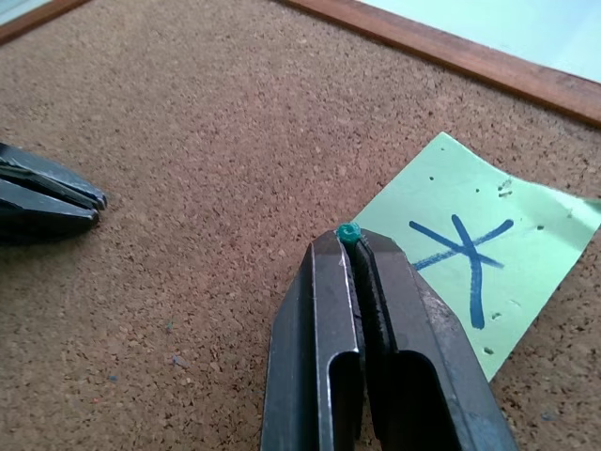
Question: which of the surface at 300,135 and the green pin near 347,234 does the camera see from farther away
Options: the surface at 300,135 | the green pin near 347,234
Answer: the surface at 300,135

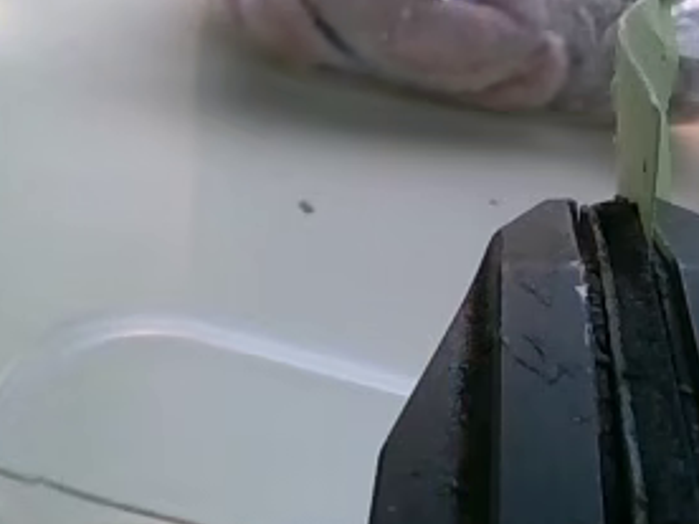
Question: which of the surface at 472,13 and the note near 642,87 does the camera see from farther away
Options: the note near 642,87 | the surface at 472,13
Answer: the surface at 472,13

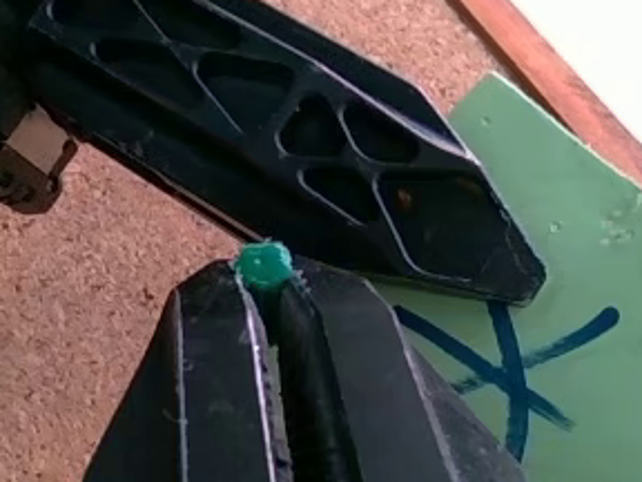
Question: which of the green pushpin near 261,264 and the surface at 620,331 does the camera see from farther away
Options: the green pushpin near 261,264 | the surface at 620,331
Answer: the surface at 620,331

